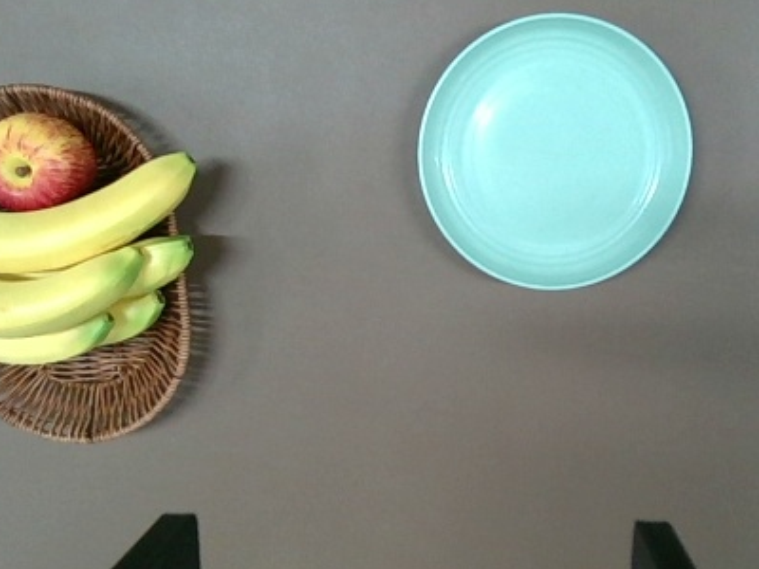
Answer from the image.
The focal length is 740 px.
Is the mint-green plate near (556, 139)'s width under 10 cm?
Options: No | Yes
No

